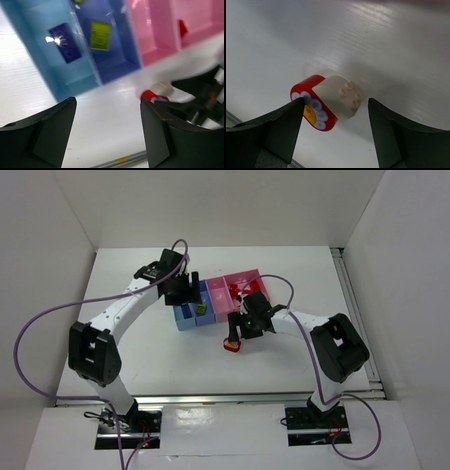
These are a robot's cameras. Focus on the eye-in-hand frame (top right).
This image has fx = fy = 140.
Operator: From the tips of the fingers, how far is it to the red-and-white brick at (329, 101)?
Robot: Something like 1.4cm.
